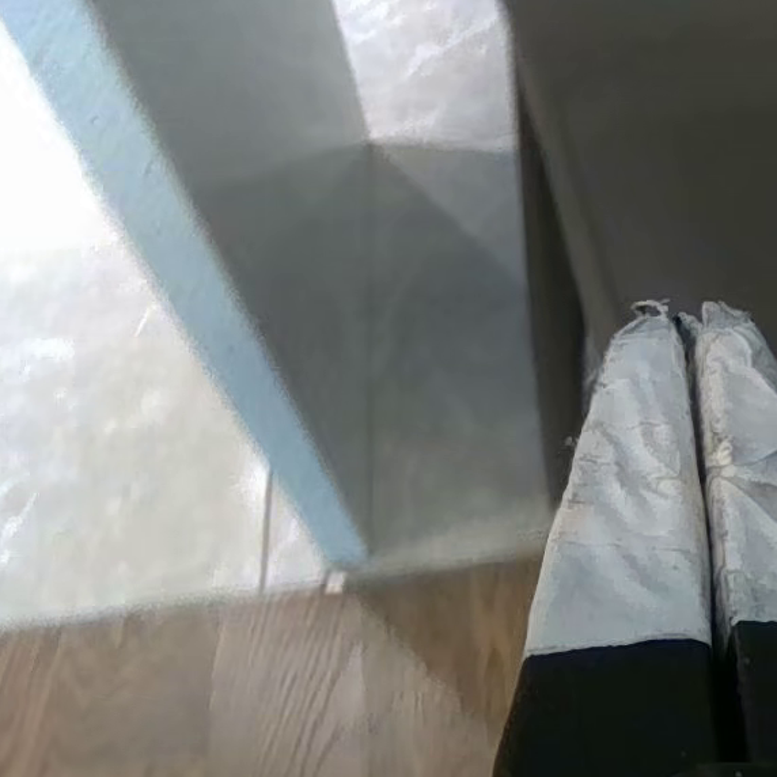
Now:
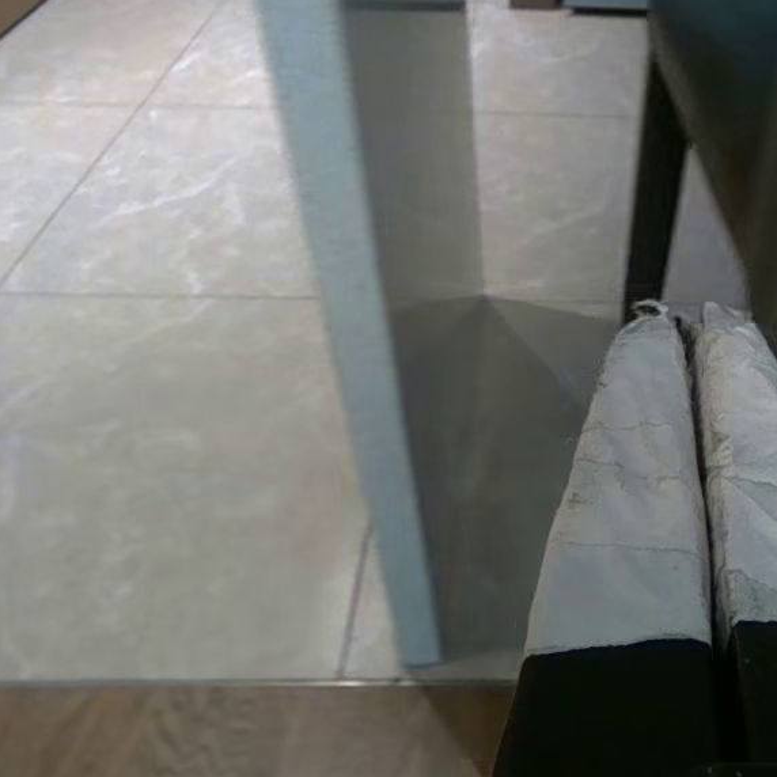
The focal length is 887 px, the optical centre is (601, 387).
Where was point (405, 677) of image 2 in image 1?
[332, 580]
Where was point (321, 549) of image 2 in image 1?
[224, 452]
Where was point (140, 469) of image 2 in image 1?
[8, 389]
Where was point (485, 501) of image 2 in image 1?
[397, 376]
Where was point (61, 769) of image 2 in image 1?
out of view
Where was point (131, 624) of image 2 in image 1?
[27, 561]
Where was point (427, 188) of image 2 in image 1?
[243, 29]
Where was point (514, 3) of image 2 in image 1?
out of view
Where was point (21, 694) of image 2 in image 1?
out of view
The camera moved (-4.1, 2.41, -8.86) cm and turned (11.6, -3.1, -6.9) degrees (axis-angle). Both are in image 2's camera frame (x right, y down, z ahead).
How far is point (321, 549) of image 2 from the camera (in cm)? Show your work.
Same point in image 1: (224, 452)
Lens distortion: small
With the camera's turn undone = (224, 452) rotated by (-11.6, 3.1, 6.9) degrees = (253, 590)
Shift in x = 253 - 321 = -68 px
Pixels from centre = 253 - 601 = -348 px
Depth = (focal length * move right - pixels from centre * move ahead) / shift = (887 * (-4.1) - (-348) * (-8.86)) / (-68) = (-3636.7 - 3083.28) / (-68) = -6719.98 / (-68) = 98.8 cm
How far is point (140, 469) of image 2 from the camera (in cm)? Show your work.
Same point in image 1: (8, 389)
Lens distortion: small
With the camera's turn undone = (8, 389) rotated by (-11.6, 3.1, 6.9) degrees = (61, 500)
Shift in x = 61 - 140 = -79 px
Pixels from centre = 61 - 601 = -540 px
Depth = (focal length * move right - pixels from centre * move ahead) / shift = (887 * (-4.1) - (-540) * (-8.86)) / (-79) = (-3636.7 - 4784.4) / (-79) = -8421.1 / (-79) = 106.6 cm
